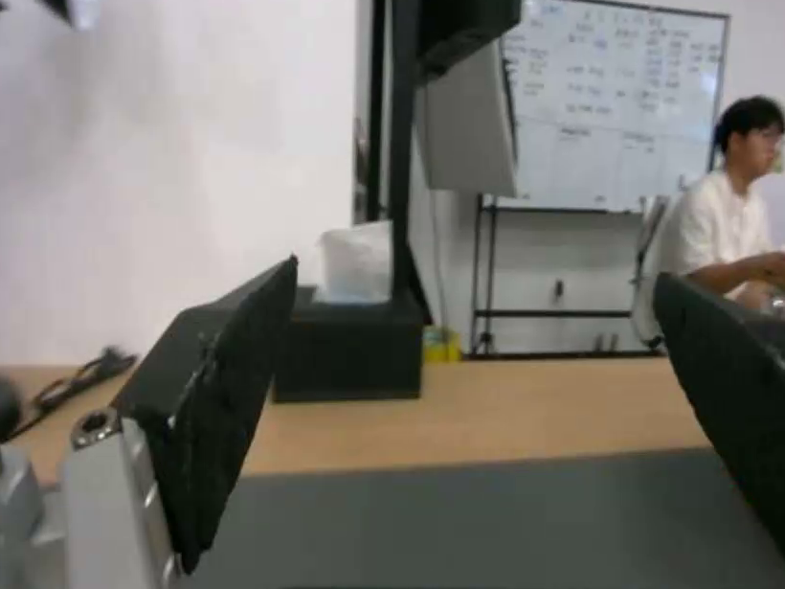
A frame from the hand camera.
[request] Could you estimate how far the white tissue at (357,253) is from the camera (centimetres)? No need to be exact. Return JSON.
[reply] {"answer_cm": 62}
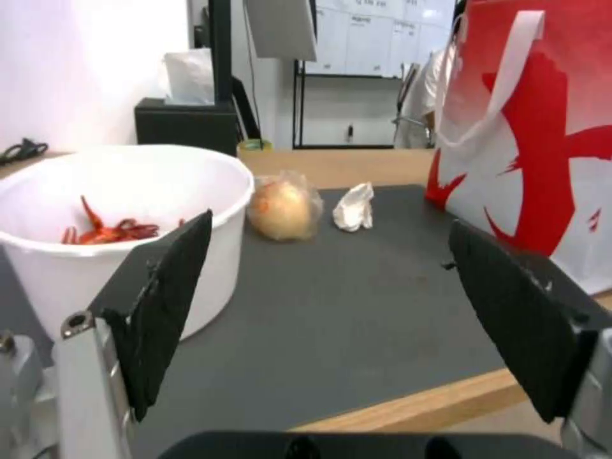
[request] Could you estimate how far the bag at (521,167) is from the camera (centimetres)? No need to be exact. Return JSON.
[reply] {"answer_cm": 38}
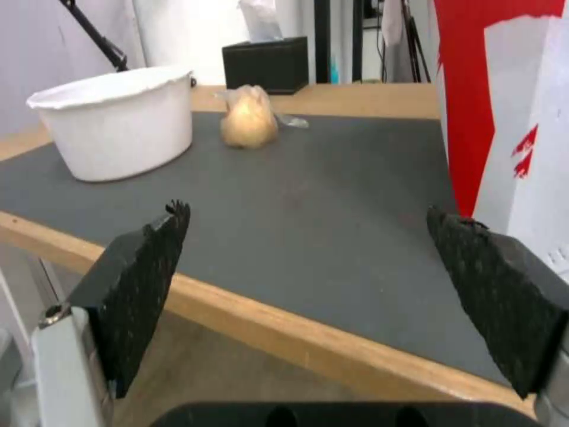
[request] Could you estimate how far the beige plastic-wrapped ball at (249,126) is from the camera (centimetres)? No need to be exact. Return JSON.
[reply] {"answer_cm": 45}
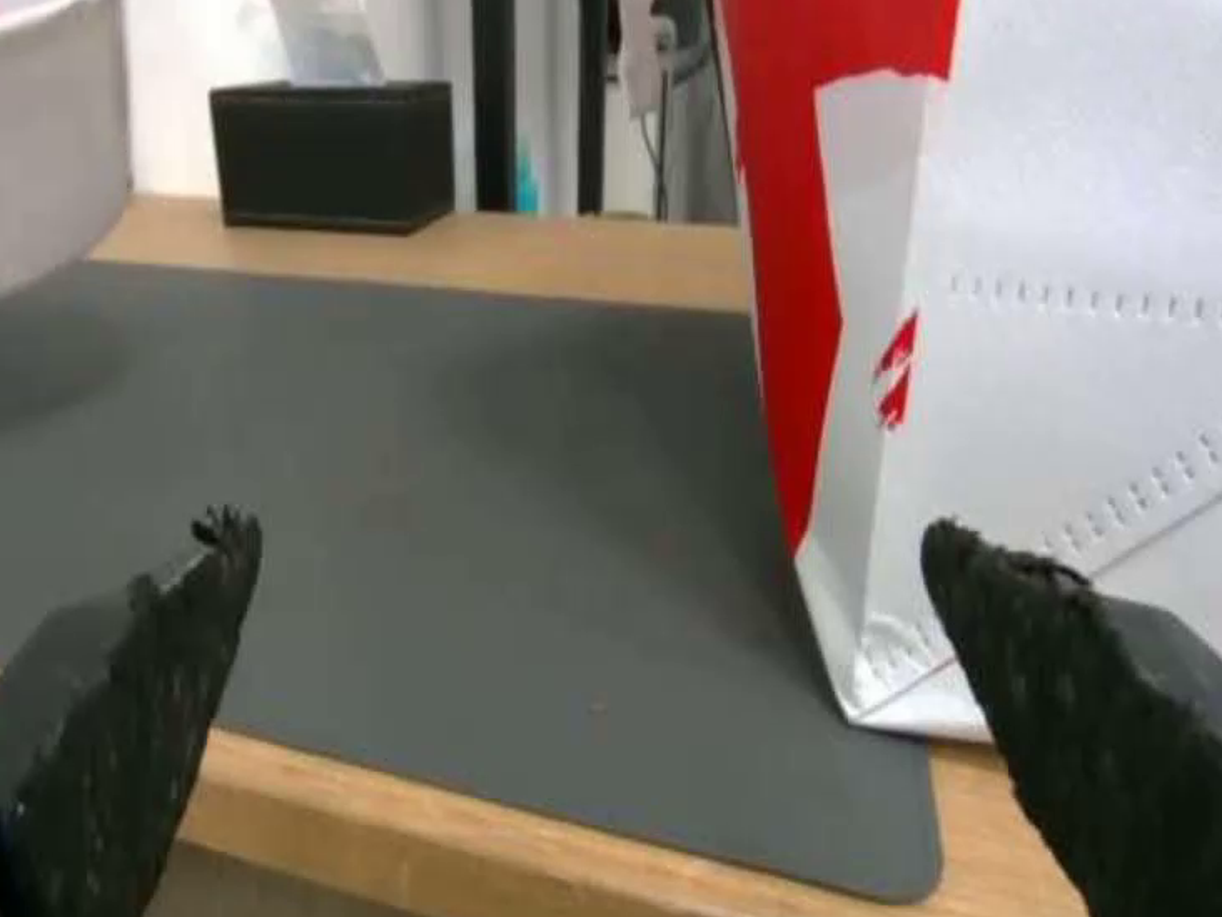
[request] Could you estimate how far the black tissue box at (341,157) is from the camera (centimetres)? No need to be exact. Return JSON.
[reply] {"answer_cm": 75}
